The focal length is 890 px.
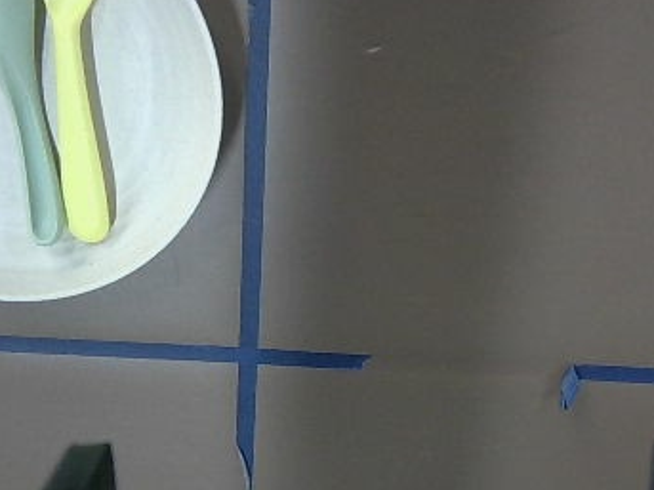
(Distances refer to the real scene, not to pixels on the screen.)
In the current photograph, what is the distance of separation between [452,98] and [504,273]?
0.311 ft

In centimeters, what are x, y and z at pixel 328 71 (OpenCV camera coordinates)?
(0.1, -7.8, 40.1)

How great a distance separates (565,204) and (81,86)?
0.231 meters

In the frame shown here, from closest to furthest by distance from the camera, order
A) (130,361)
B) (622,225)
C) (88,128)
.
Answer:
(88,128) < (622,225) < (130,361)

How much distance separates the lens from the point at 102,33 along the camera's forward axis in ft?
1.279

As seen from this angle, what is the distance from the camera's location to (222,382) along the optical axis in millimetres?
474

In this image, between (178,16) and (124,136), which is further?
(124,136)

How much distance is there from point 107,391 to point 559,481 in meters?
0.255

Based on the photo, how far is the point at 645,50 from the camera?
39.6 centimetres

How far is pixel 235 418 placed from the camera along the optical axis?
1.588 feet

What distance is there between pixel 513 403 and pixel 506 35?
197mm

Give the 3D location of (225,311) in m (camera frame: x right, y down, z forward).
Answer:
(-0.052, 0.034, 0.455)

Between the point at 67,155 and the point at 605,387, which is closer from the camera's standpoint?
the point at 67,155

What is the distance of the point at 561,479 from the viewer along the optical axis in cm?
50.1

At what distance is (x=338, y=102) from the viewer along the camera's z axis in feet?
1.335

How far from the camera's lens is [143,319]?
0.457 m

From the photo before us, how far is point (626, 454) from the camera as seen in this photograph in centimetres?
49.3

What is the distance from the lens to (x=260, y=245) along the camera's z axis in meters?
0.439

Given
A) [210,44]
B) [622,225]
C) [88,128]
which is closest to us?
[210,44]

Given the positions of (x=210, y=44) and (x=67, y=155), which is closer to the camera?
(x=210, y=44)

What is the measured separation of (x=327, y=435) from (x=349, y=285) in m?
0.095

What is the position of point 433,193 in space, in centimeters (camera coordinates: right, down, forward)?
(5.1, -2.5, 42.6)

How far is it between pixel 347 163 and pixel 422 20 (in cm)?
7.4
